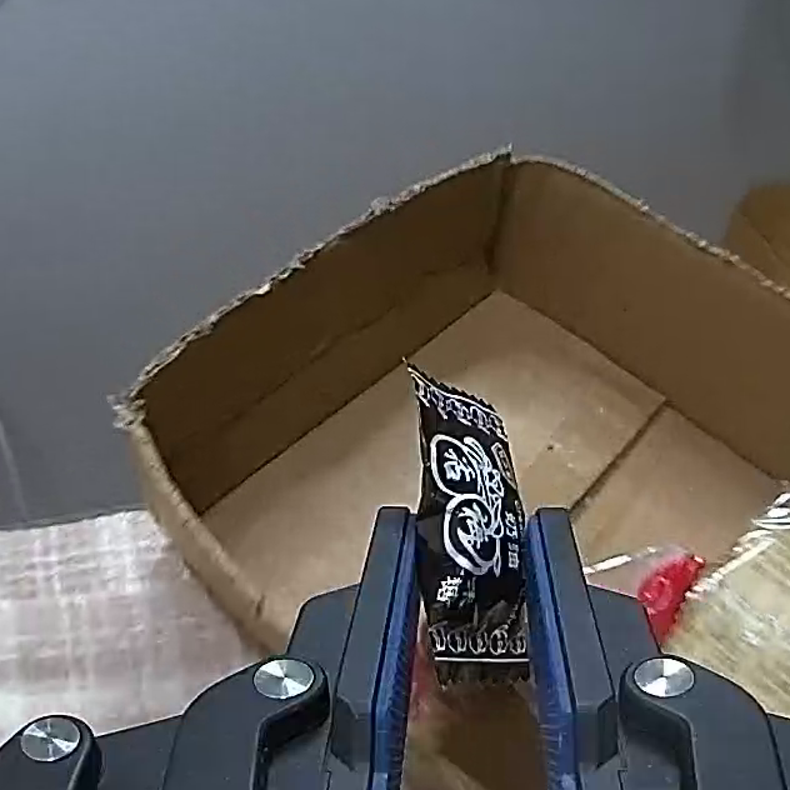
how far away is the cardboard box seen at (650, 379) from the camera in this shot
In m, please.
0.271 metres.
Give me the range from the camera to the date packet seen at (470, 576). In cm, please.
10.9 centimetres.
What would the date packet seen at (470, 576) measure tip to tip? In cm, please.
4.7 centimetres.
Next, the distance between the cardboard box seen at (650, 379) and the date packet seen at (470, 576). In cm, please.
17.5 centimetres.
